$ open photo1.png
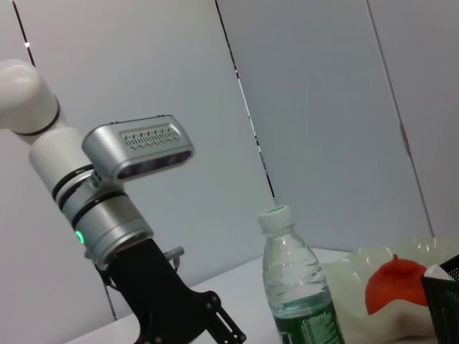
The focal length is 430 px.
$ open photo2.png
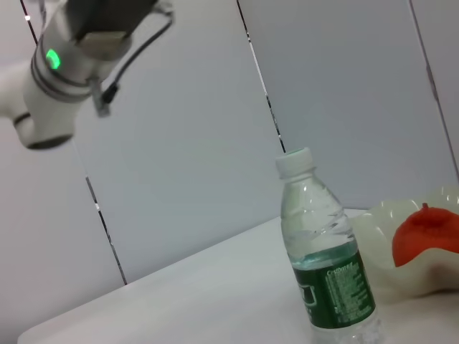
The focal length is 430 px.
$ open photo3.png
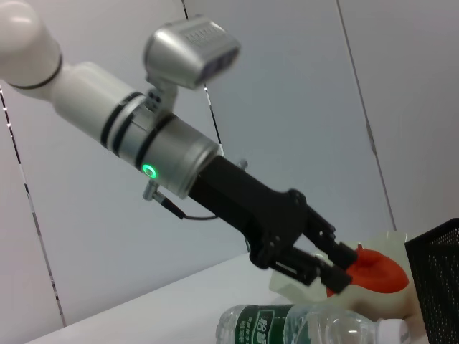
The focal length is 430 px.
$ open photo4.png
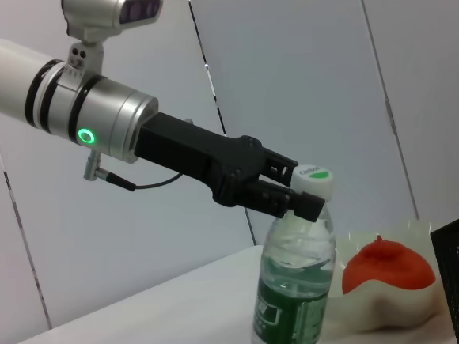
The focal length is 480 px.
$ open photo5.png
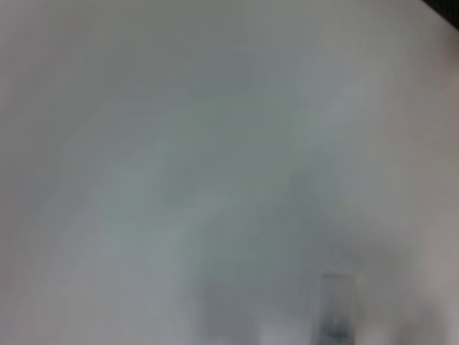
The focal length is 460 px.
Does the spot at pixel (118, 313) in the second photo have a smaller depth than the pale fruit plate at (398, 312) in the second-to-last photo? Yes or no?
no
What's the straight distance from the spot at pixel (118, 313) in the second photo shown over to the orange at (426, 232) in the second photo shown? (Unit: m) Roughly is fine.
0.46 m
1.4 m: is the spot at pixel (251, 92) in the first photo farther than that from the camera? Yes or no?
no
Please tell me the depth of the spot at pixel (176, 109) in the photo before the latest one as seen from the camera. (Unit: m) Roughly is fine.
0.92 m
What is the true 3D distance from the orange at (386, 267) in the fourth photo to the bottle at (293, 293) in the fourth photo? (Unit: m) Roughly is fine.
0.13 m
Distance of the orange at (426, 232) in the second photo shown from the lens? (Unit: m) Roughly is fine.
0.43 m
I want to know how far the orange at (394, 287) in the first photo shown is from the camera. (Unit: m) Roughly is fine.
0.47 m
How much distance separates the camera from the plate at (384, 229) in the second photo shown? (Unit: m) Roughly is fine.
0.55 m
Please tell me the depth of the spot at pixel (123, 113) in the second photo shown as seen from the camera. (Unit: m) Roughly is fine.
0.83 m
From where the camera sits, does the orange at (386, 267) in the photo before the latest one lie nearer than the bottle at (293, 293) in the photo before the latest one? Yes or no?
no
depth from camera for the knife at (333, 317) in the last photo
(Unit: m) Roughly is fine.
0.20 m
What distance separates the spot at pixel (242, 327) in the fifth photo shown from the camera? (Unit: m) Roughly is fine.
0.20 m
